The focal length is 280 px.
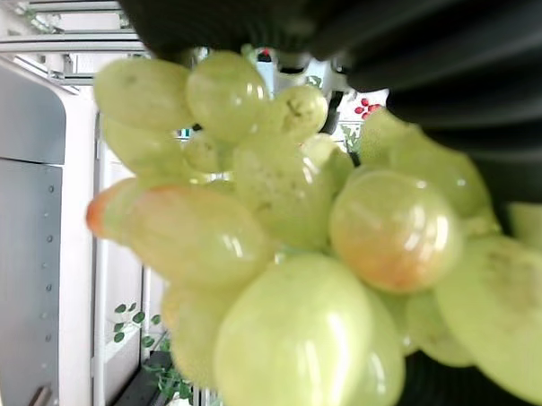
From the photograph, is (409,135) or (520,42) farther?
(409,135)

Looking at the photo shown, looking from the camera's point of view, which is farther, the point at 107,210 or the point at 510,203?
the point at 107,210

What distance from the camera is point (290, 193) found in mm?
72

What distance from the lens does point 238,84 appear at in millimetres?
71

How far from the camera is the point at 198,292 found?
2.70 inches

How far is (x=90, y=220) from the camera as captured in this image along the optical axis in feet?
0.282

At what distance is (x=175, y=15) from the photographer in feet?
0.218

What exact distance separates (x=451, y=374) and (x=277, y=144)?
0.216 feet

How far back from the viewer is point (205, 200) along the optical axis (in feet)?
0.231

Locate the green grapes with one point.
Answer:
(284, 272)

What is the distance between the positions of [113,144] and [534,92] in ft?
0.312

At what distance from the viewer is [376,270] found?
0.219ft

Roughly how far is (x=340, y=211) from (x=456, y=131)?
0.029 m

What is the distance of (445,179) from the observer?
0.061 m

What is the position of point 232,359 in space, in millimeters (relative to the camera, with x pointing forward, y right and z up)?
(58, -8, -33)

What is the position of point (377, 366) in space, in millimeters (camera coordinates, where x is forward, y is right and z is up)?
(60, 23, -35)
